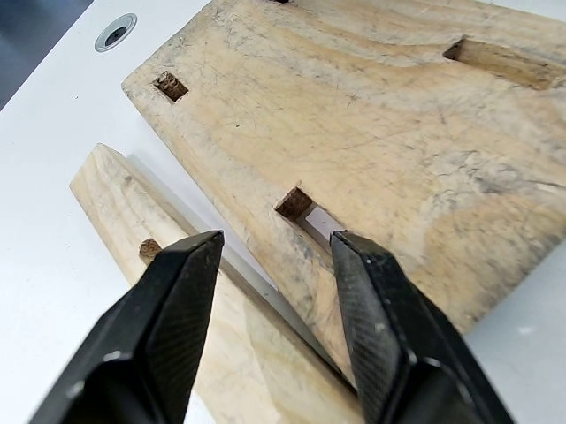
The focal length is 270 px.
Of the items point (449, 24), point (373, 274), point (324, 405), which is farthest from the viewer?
point (449, 24)

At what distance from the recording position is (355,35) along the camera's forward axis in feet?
0.472

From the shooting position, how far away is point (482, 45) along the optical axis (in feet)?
0.384

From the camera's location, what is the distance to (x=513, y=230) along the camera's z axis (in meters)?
0.086

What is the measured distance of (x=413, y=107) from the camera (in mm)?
117

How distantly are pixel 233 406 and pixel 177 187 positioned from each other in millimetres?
131

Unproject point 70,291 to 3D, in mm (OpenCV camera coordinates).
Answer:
(-134, 42, 169)

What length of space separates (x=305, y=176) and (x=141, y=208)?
97mm

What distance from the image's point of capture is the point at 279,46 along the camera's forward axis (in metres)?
0.159

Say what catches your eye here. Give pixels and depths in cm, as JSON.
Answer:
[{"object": "white table", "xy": [34, 266], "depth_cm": 18.6}, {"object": "pale slotted wooden seat board", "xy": [398, 132], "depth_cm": 11.4}, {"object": "light wooden bar", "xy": [133, 212], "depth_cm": 15.4}, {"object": "round grey grommet", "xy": [114, 31], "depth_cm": 29.2}]

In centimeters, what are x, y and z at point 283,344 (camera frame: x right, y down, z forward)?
(0.0, 4.6, 10.3)

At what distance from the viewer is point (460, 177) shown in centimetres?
9.8

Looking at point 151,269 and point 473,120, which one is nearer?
point 151,269

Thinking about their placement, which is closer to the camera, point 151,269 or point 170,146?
point 151,269

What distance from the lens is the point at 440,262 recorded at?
0.089m

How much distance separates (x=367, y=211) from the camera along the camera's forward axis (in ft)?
0.344

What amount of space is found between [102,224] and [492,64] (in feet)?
0.707

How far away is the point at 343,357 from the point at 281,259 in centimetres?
4.2
